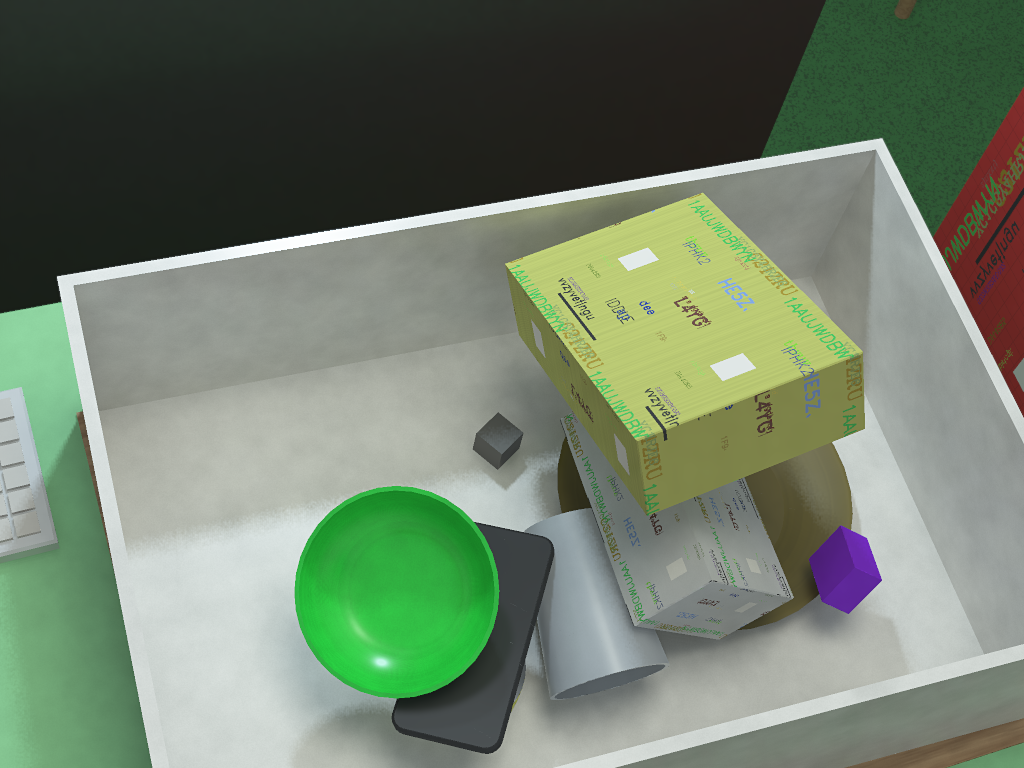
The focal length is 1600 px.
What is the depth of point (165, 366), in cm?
115.4
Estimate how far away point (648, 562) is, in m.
1.05
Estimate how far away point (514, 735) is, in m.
1.10
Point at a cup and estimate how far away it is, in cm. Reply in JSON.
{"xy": [588, 615], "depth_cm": 105.8}
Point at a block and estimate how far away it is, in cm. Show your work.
Location: (844, 569)
Opposite edges: (820, 593), (868, 545)
Size in pixels = √((868 - 820)² + (593 - 545)²) = 68 px
True size ≈ 4.9 cm
Depth = focal length × true size / size in pixels = 1600 × 4.9 / 68 = 115.3 cm
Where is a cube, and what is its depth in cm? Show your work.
Location: (497, 440)
Opposite edges: (481, 456), (513, 425)
Size in pixels = √((513 - 481)² + (456 - 425)²) = 45 px
True size ≈ 3.3 cm
Depth = focal length × true size / size in pixels = 1600 × 3.3 / 45 = 117.3 cm
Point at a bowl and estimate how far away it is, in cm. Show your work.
Location: (396, 592)
Opposite edges: (396, 486), (396, 697)
Size in pixels = 697 - 486 = 211 px
True size ≈ 13.4 cm
Depth = focal length × true size / size in pixels = 1600 × 13.4 / 211 = 101.6 cm
